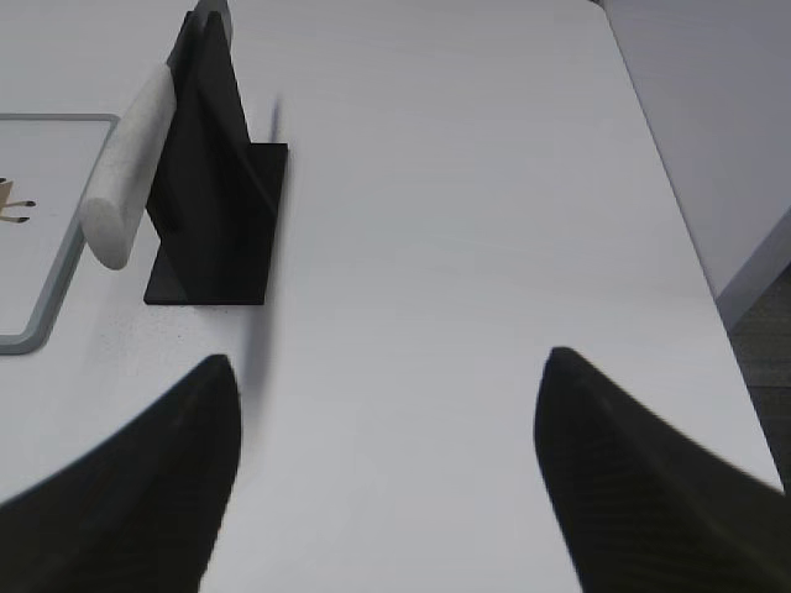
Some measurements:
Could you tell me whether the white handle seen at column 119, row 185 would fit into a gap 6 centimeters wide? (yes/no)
yes
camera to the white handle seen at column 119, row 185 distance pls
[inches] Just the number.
10
